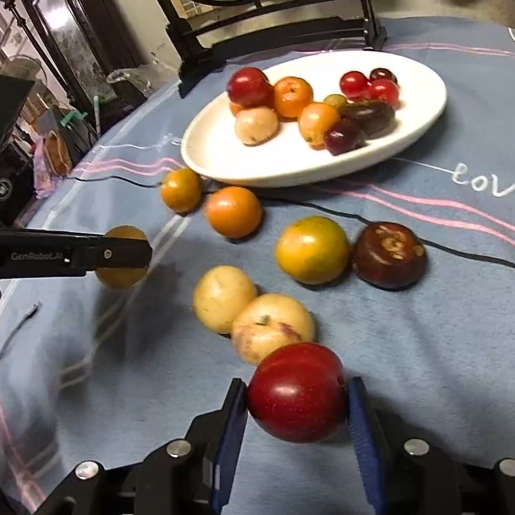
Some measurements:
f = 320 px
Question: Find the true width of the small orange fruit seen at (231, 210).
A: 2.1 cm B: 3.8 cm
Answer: B

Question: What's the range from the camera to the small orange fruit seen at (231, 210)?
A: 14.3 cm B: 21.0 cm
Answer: B

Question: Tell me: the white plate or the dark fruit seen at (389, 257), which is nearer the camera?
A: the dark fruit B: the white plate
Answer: A

